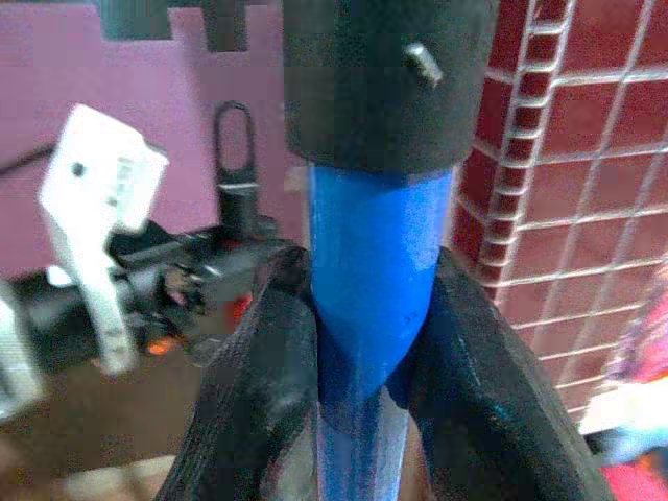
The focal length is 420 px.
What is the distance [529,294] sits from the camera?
32.3 cm

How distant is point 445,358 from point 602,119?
0.831 feet

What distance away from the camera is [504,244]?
0.29 meters

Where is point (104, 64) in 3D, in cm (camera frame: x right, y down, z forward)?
(-26.7, -21.0, 49.4)

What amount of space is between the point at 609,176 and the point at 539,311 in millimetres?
115

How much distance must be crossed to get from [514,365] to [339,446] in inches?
1.78

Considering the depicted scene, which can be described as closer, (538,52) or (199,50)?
(538,52)

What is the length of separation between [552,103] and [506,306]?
0.15m

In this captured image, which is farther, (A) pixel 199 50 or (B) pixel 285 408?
(A) pixel 199 50

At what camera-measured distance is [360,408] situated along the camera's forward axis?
77 mm

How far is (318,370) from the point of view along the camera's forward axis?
0.08m

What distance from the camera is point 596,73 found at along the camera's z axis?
23.5 centimetres

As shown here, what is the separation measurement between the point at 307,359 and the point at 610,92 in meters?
0.27

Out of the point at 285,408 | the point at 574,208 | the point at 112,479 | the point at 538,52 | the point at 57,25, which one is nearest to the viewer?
the point at 285,408

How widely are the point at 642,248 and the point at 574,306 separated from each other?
6.4 centimetres

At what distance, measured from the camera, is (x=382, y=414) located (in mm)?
79

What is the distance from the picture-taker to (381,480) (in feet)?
0.32

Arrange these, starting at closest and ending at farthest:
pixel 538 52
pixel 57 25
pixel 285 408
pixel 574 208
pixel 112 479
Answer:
pixel 285 408, pixel 538 52, pixel 574 208, pixel 57 25, pixel 112 479

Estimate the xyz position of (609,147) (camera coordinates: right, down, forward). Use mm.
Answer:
(171, -60, 265)

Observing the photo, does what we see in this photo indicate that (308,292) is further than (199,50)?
No

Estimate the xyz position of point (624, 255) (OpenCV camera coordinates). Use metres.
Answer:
(0.220, 0.008, 0.321)

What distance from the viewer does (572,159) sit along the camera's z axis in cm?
26.4

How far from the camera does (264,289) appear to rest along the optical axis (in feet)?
0.24
